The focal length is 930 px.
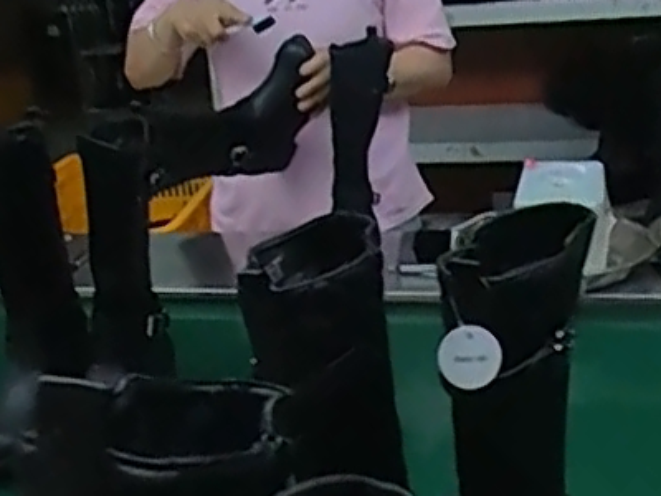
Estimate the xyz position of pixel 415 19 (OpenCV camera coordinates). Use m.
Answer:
(0.136, -0.366, 1.489)

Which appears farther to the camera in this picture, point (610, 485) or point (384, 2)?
point (384, 2)

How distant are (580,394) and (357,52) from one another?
1.763 feet

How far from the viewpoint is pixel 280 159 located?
138.3 cm

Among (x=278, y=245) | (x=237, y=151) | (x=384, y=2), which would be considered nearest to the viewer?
(x=278, y=245)

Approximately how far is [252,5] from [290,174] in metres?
0.36

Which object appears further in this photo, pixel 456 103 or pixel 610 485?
pixel 456 103

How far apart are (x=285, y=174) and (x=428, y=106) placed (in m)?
1.11

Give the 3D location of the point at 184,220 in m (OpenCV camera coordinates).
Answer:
(-0.260, -0.048, 1.641)

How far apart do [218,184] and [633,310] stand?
74.2 centimetres

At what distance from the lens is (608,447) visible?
1.26 meters

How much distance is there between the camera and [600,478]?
127.2 cm

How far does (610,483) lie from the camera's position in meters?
1.27

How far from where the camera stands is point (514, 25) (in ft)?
7.94

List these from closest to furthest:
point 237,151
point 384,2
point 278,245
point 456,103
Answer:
point 278,245, point 237,151, point 384,2, point 456,103

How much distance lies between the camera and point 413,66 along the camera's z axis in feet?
4.80

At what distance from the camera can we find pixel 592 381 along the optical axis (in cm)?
123.2

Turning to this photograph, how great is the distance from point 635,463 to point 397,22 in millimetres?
754

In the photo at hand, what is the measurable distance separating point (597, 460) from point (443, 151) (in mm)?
1324

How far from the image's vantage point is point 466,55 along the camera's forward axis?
244.4 cm

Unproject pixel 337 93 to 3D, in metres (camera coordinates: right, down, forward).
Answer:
(0.010, -0.202, 1.215)

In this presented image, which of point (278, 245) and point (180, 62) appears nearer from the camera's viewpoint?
point (278, 245)

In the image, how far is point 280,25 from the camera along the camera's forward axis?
1323 millimetres
